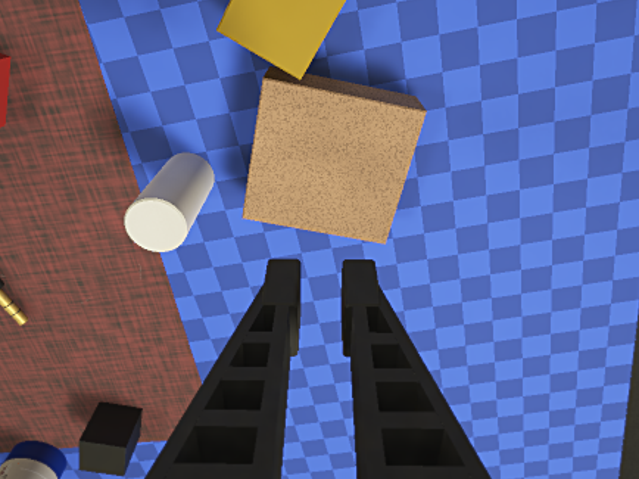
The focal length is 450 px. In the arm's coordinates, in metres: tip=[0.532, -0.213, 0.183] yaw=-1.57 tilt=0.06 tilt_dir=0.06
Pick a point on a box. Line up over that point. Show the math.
Box: at (330, 155)
Where the gripper would land: (323, 152)
Error right in the picture: about 0.003 m
Error up in the picture: about -0.001 m
Picture right, in the arm's axes = (cos(yaw), sin(yaw)) = (cos(-1.57), sin(-1.57)) = (0.001, -1.000)
Picture up, in the arm's axes = (-sin(yaw), cos(yaw)) = (1.000, 0.001)
Move = error right * picture right + error up * picture up = 0.003 * (0.001, -1.000) + (-0.001) * (1.000, 0.001) = (-0.001, -0.003) m
Goal = tip + move = (0.532, -0.213) + (-0.001, -0.003) = (0.531, -0.216) m
Distance to move = sqrt((-0.001)^2 + (-0.003)^2) = 0.003 m
Lined up to begin with (within 0.02 m)? 0.003 < 0.02, so yes
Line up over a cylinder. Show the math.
Cylinder: at (170, 204)
Where the gripper would land: (323, 152)
Error right in the picture: about -0.072 m
Error up in the picture: about -0.016 m
Picture right, in the arm's axes = (cos(yaw), sin(yaw)) = (cos(-1.57), sin(-1.57)) = (0.001, -1.000)
Picture up, in the arm's axes = (-sin(yaw), cos(yaw)) = (1.000, 0.001)
Move = error right * picture right + error up * picture up = -0.072 * (0.001, -1.000) + (-0.016) * (1.000, 0.001) = (-0.016, 0.072) m
Goal = tip + move = (0.532, -0.213) + (-0.016, 0.072) = (0.516, -0.141) m
Distance to move = sqrt((-0.016)^2 + 0.072^2) = 0.074 m
Lined up to begin with (within 0.02 m)? 0.074 >= 0.02, so no
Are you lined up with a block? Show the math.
Block: at (281, 9)
Where the gripper would land: (323, 152)
Error right in the picture: about -0.019 m
Error up in the picture: about 0.070 m
Picture right, in the arm's axes = (cos(yaw), sin(yaw)) = (cos(-1.57), sin(-1.57)) = (0.001, -1.000)
Picture up, in the arm's axes = (-sin(yaw), cos(yaw)) = (1.000, 0.001)
Move = error right * picture right + error up * picture up = -0.019 * (0.001, -1.000) + 0.070 * (1.000, 0.001) = (0.070, 0.019) m
Goal = tip + move = (0.532, -0.213) + (0.070, 0.019) = (0.602, -0.194) m
Distance to move = sqrt(0.070^2 + 0.019^2) = 0.073 m
Lined up (within 0.02 m)? 0.073 >= 0.02, so no
